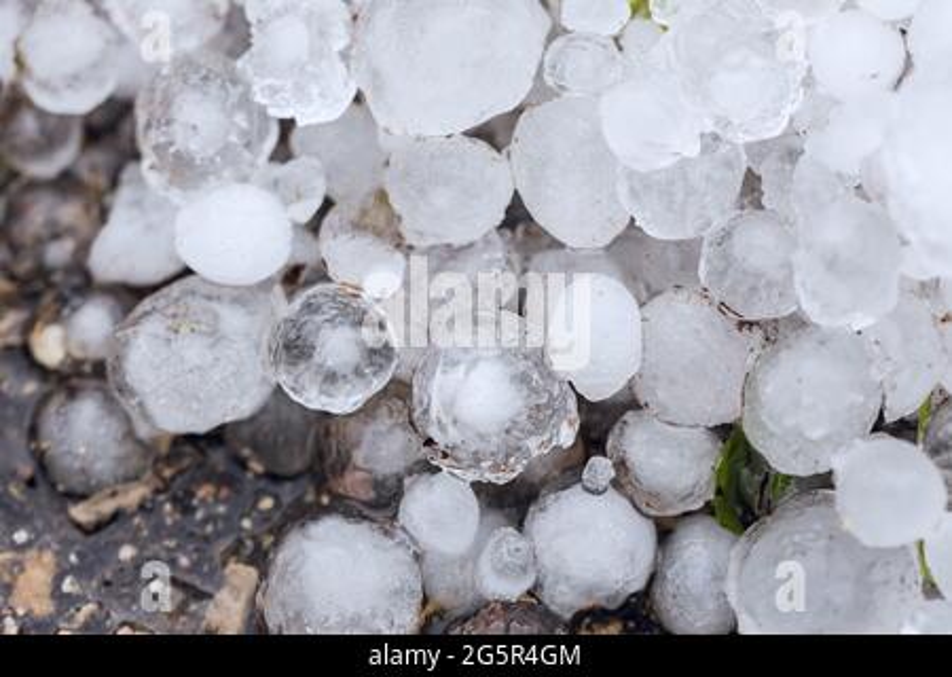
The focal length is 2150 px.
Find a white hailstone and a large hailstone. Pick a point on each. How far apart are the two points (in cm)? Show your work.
White hailstone: at (817, 576), depth ≈ 22.1 cm
Large hailstone: at (343, 582), depth ≈ 23.4 cm
Offset in the image plane ≈ 5.0 cm
Depth offset = 23.4 - 22.1 = 1.3 cm
Distance = √(offset in the image plane² + depth offset²) = √(5.0² + 1.3²) = 5.2 cm
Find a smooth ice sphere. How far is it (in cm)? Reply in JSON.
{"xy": [195, 356], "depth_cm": 24.2}
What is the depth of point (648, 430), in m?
0.239
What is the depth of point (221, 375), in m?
0.243
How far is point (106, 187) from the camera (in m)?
0.265
